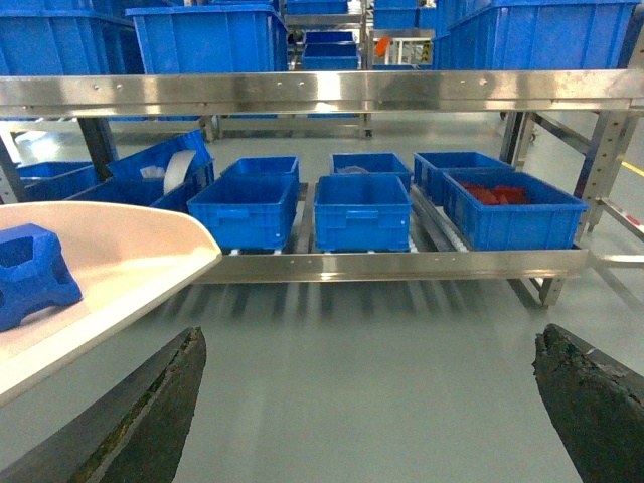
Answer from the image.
depth reading for the tray at <112, 264>: 0.30 metres
the surface at <579, 417>/the surface at <495, 263> farther from lens: The surface at <495, 263>
nearer item, the surface at <574, 319> vs the surface at <247, 211>: The surface at <247, 211>
the surface at <169, 195> depth: 1.44 metres
